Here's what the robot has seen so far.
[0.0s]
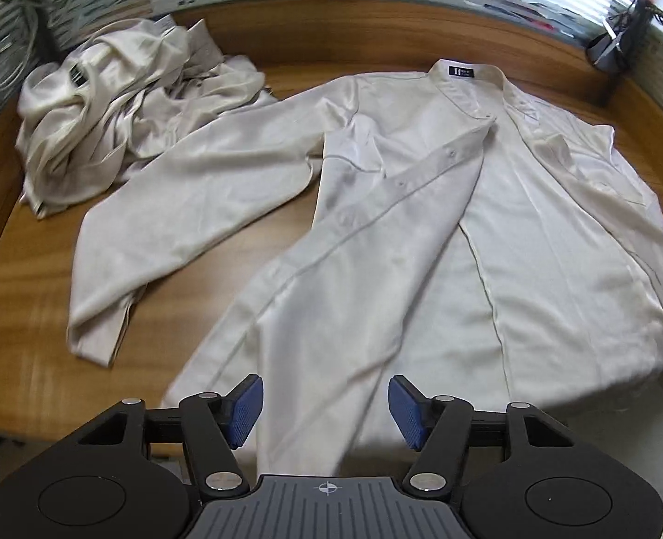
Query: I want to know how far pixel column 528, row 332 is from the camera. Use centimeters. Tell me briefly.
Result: Looks like 25.8 cm.
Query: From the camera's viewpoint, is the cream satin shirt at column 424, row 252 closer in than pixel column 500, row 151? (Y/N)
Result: Y
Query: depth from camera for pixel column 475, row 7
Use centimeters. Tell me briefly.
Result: It's 40.3 cm away.
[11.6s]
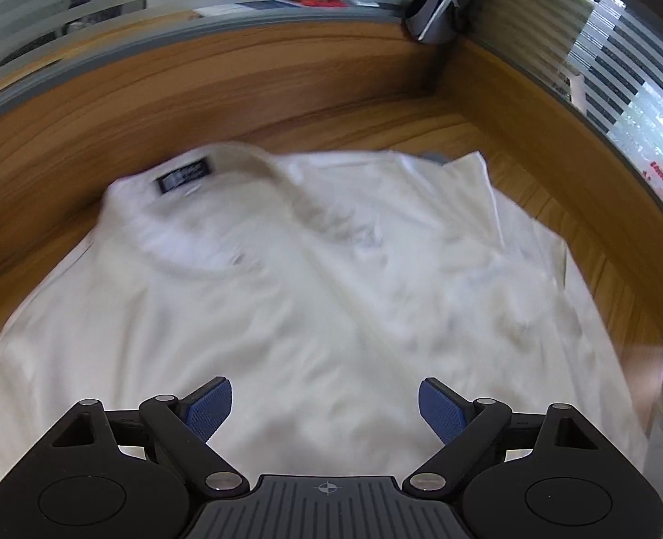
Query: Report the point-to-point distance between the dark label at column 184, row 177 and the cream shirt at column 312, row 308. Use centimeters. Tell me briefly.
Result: Somewhere around 16.0 cm.
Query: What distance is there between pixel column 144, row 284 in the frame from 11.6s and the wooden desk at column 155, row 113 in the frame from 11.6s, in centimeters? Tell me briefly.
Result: approx 13.5 cm
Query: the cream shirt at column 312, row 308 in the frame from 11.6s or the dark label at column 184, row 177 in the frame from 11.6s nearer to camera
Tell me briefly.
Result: The cream shirt is closer.
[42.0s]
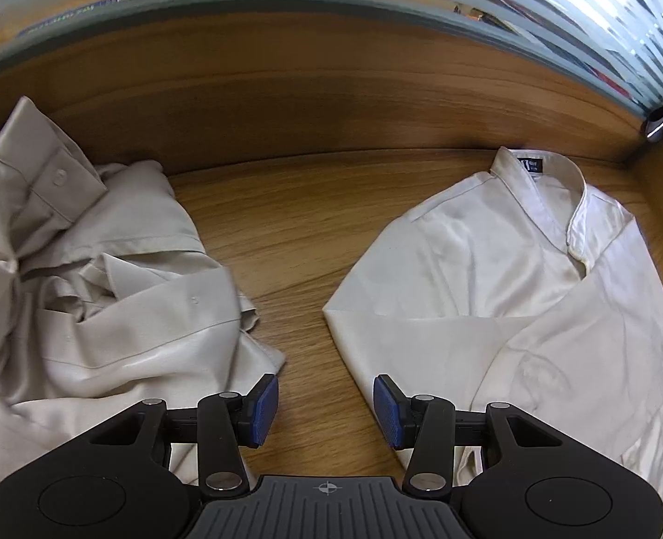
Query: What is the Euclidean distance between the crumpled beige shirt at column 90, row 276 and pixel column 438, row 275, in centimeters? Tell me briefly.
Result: roughly 21.2 cm
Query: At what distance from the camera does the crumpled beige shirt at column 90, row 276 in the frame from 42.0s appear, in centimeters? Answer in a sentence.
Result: The camera is 14.1 cm from the crumpled beige shirt at column 90, row 276 in the frame from 42.0s.
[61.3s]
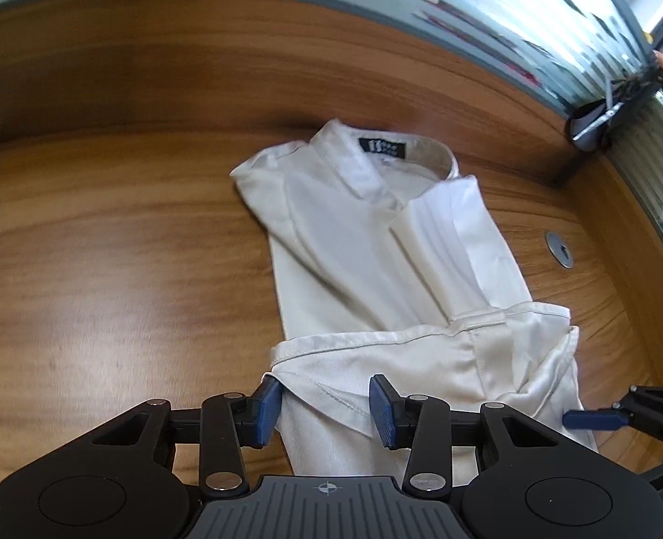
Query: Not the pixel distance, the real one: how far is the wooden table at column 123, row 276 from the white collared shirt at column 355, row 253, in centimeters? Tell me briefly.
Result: About 14.5 cm.
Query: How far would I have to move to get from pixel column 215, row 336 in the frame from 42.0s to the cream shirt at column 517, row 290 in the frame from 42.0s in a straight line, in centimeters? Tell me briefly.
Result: I get 21.7 cm.
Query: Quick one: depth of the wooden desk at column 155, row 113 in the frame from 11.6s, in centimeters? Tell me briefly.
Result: Estimated at 22.8 cm.
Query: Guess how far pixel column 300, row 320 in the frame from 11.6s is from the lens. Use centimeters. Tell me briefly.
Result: Roughly 21.7 cm.
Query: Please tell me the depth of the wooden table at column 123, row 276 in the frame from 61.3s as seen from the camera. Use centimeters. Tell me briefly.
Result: Estimated at 17.5 cm.
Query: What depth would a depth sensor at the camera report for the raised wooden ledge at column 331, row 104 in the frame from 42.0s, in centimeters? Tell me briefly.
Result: 22.2 cm.
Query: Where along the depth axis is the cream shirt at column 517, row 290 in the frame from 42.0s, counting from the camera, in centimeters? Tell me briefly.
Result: Around 24.2 cm.
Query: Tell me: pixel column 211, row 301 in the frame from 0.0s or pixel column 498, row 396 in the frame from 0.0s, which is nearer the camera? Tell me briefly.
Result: Pixel column 498, row 396 in the frame from 0.0s.
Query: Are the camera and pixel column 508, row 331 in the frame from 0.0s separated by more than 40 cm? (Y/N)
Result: N
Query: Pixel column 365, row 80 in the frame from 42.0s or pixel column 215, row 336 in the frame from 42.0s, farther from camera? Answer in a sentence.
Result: Pixel column 365, row 80 in the frame from 42.0s is the farther one.
